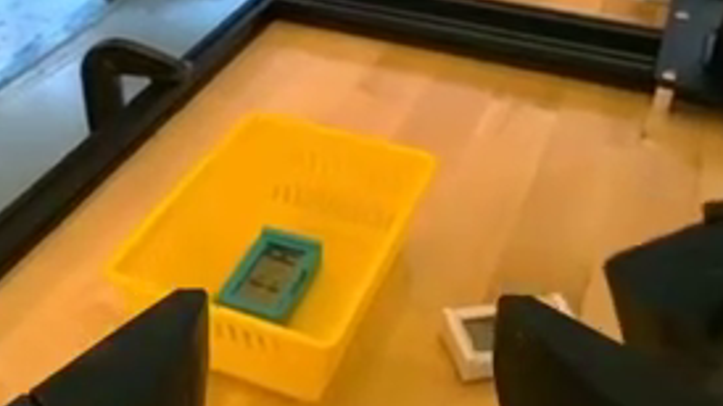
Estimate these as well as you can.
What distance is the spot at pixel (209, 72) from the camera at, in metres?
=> Somewhere near 0.619 m.
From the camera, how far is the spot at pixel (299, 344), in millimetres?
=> Around 354 mm.
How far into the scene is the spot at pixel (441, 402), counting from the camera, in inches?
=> About 15.8 in from the camera.
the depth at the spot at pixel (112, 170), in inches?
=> 20.7 in from the camera.
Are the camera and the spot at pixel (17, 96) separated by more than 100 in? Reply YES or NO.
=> NO
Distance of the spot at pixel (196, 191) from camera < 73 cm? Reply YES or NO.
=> YES
